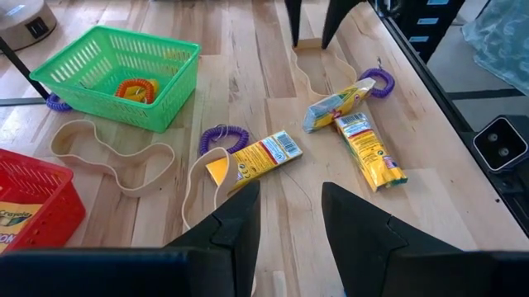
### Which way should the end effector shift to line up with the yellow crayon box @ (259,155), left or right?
Left.

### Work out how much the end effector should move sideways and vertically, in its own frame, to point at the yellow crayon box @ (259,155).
Left: 2 centimeters / down: 4 centimeters.

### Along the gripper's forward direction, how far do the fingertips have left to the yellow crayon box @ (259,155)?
16 centimeters.

